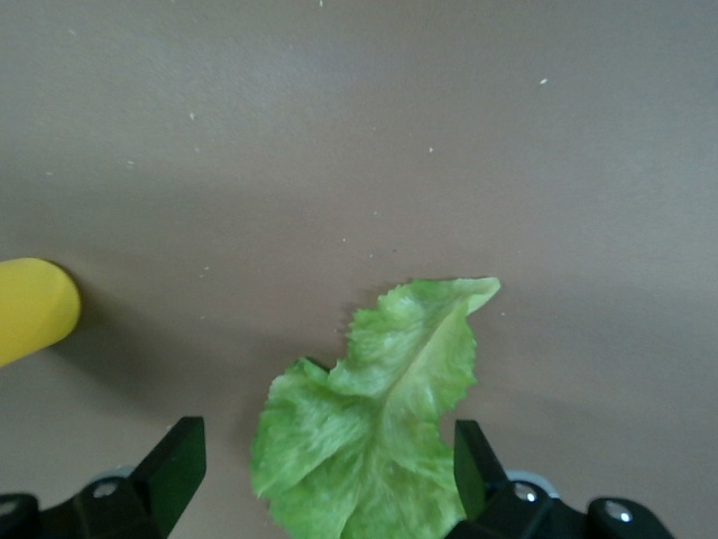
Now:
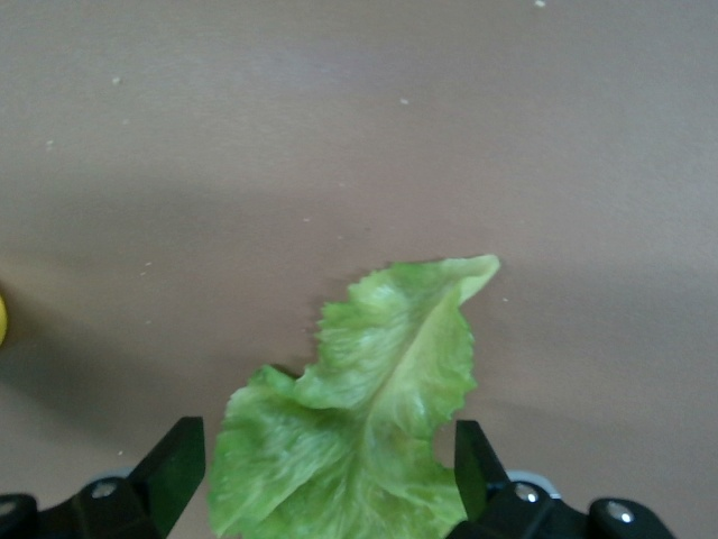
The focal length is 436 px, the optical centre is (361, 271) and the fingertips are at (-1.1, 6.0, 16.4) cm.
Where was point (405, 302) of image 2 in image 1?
[422, 312]
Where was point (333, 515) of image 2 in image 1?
[351, 485]
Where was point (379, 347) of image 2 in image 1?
[398, 347]
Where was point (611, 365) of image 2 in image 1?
[586, 370]
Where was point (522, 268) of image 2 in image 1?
[518, 289]
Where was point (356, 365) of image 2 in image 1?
[379, 361]
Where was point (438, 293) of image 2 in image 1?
[449, 306]
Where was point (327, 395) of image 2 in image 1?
[353, 384]
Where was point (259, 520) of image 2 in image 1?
[289, 486]
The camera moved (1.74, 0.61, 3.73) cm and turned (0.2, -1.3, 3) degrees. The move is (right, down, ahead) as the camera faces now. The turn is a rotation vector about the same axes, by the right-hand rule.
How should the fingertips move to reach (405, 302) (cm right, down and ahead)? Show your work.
Same point in image 1: (422, 312)
Lens distortion: small
Without the rotation = (422, 312) rotated by (-0.2, 1.3, -3) degrees = (434, 310)
Disparity in x = 434 - 405 = 29 px
Pixels from centre = 434 - 361 = 73 px
Depth = (focal length · move right - pixels from centre · move ahead) / disparity = (436 · 1.74 - 73 · 3.73) / 29 = (758.64 - 272.29) / 29 = 486.35 / 29 = 16.8 cm
Right of the camera = (x - centre x) · depth / focal length = (405 - 361) · 16.8 / 436 = 1.7 cm
Down from the camera = (y - centre y) · depth / focal length = (302 - 271) · 16.8 / 436 = 1.2 cm
Offset = (right, down, depth) - fingertips = (1.7, 1.2, 16.8) - (-1.1, 6.0, 16.4) = (2.8, -4.8, 0.4) cm
Between the fingers? no
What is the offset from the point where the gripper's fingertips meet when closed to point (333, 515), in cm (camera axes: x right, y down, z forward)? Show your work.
Same point in image 1: (351, 485)
Lens distortion: small
Without the rotation = (351, 485) rotated by (-0.2, 1.3, -3) degrees = (372, 487)
Disparity in x = 372 - 333 = 39 px
Pixels from centre = 372 - 361 = 11 px
Depth = (focal length · move right - pixels from centre · move ahead) / disparity = (436 · 1.74 - 11 · 3.73) / 39 = (758.64 - 41.03) / 39 = 717.61 / 39 = 18.4 cm
Right of the camera = (x - centre x) · depth / focal length = (333 - 361) · 18.4 / 436 = -1.2 cm
Down from the camera = (y - centre y) · depth / focal length = (515 - 271) · 18.4 / 436 = 10.3 cm
Offset = (right, down, depth) - fingertips = (-1.2, 10.3, 18.4) - (-1.1, 6.0, 16.4) = (-0.1, 4.3, 2.0) cm
Between the fingers? no
